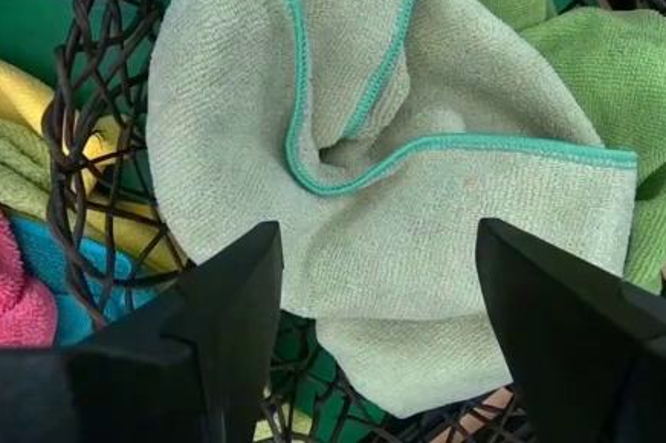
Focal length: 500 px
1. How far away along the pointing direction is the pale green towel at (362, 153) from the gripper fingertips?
112 mm
